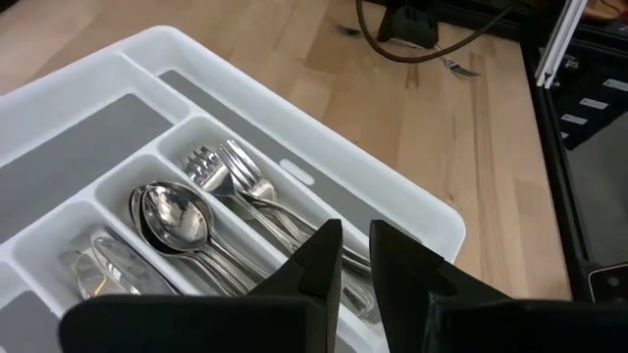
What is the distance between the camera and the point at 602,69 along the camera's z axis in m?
0.530

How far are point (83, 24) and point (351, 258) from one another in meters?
0.455

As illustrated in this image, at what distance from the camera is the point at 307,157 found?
0.342 metres

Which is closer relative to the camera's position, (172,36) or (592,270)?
(592,270)

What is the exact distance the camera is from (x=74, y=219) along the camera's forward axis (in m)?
0.253

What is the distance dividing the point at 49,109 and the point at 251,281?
0.267 meters

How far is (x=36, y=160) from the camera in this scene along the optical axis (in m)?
0.304

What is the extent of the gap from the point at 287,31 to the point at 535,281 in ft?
1.436

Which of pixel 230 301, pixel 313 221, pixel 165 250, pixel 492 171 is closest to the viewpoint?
pixel 230 301

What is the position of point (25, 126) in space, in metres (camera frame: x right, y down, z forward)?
(-0.279, -0.052, 0.301)

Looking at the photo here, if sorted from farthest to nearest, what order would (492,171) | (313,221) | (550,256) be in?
(492,171)
(550,256)
(313,221)

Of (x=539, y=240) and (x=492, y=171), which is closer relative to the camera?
(x=539, y=240)

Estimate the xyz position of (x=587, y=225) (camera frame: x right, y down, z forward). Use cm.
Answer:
(30.3, 5.0, 35.2)

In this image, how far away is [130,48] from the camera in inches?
13.46

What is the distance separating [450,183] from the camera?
35.8cm

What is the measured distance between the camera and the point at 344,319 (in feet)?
0.811

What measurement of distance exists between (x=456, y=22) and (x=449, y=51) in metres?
0.086

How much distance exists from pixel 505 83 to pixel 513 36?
0.129 metres

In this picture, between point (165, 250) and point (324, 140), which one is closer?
point (165, 250)

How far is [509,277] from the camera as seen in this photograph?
30.9 cm

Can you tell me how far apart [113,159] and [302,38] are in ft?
0.977

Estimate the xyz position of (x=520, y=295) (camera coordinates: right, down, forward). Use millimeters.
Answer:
(195, 110, 300)

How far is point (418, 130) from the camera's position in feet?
1.294
